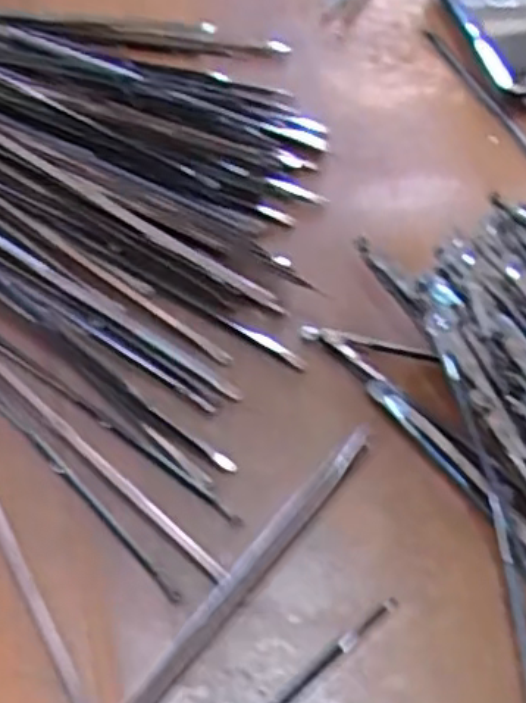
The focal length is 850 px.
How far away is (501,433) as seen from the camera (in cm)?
28.9

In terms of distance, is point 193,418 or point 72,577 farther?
point 193,418

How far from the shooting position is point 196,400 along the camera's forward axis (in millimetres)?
322

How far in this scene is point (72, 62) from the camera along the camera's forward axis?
16.62 inches

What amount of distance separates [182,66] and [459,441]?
0.851 ft

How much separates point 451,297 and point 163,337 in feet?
0.373

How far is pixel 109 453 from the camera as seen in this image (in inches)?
11.92

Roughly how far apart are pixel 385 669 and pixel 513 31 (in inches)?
17.08

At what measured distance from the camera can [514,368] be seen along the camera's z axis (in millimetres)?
299

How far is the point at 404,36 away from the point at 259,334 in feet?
0.793

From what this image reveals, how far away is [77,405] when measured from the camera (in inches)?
12.38

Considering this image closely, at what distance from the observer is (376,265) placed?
1.173 feet

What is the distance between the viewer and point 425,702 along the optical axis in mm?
261

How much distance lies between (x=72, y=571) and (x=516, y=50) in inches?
18.25

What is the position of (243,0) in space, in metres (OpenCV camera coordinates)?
(-0.012, -0.211, 0.517)

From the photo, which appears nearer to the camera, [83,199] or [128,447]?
[128,447]

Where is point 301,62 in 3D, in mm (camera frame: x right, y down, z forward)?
(21, -156, 464)

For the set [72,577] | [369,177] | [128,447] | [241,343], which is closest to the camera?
[72,577]

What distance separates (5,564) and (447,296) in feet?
0.614

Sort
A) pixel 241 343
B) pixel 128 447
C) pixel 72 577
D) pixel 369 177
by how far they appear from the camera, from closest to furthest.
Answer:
pixel 72 577
pixel 128 447
pixel 241 343
pixel 369 177

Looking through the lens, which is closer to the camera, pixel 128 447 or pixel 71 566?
pixel 71 566

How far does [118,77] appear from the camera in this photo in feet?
1.387

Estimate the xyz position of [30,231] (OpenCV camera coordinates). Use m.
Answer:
(-0.100, -0.051, 0.363)
